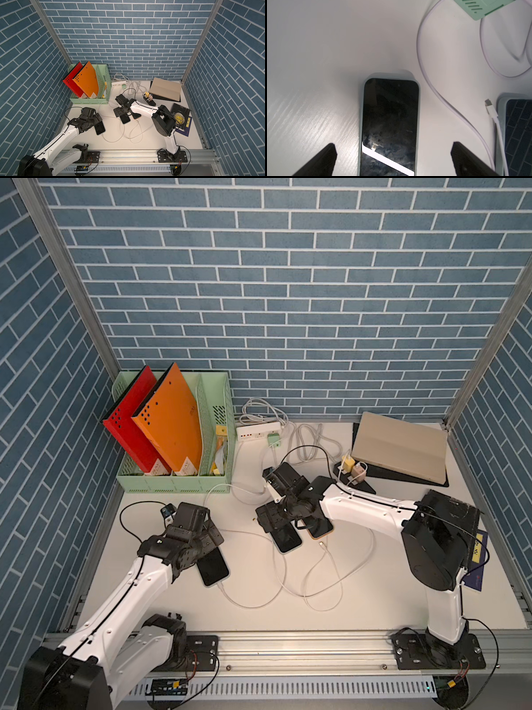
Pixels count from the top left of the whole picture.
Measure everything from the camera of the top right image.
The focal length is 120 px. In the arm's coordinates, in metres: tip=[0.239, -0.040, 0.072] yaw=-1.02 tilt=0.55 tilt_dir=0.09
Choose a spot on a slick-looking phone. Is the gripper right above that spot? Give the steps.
Slick-looking phone: at (391, 110)
Going straight down, the gripper lands at: (382, 121)
Offset right in the image ≈ 0.011 m
Offset up in the image ≈ 0.012 m
Image right, in the arm's axes = (cos(yaw), sin(yaw)) = (cos(-1.02), sin(-1.02)) = (0.523, -0.852)
Image up, in the arm's axes = (-sin(yaw), cos(yaw)) = (0.852, 0.523)
Move = offset right × image right + offset up × image up = 0.011 × (0.523, -0.852) + 0.012 × (0.852, 0.523) = (0.016, -0.003) m
Target = tip + move = (0.239, -0.040) + (0.016, -0.003) = (0.255, -0.043) m
Distance to move = √(0.016² + (-0.003)²) = 0.016 m
Lined up (within 0.02 m)? 0.016 < 0.02, so yes
